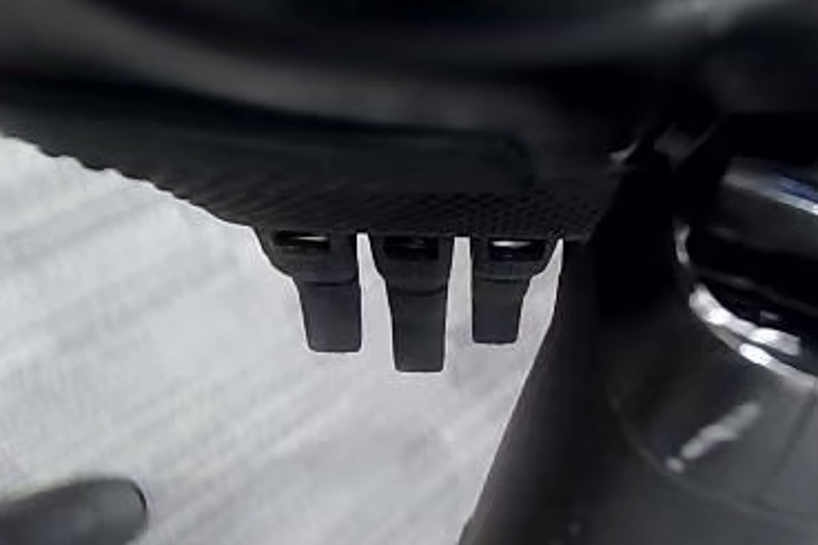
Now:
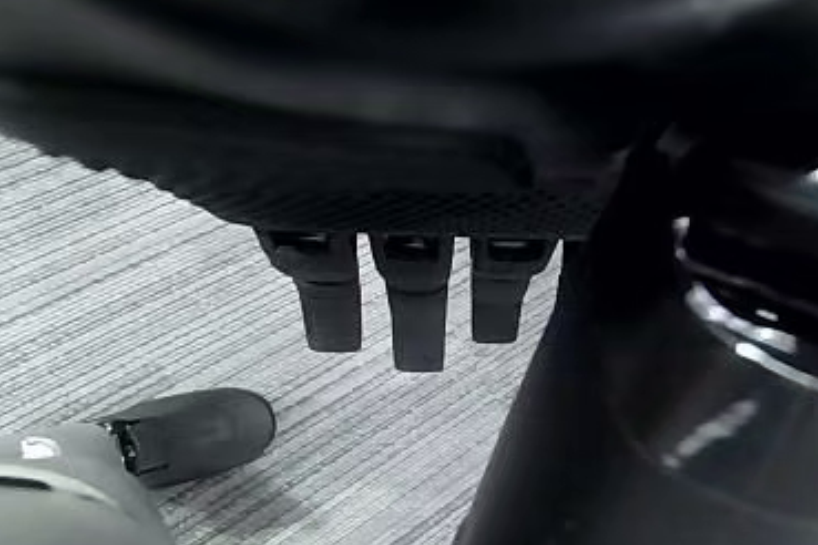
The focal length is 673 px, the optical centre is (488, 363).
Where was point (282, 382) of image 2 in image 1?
[154, 462]
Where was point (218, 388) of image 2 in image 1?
[78, 476]
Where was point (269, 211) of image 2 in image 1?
on the gripper
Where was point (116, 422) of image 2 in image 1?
out of view
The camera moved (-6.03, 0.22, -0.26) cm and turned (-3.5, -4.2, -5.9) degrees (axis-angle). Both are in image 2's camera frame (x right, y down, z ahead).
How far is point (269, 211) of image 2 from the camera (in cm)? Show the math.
In image 1: it moves with the camera, so can't triangulate
Depth by eye ≈ 8.2 cm
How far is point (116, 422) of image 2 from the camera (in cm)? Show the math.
In image 1: out of view, so can't triangulate
Depth by eye ≈ 50.5 cm
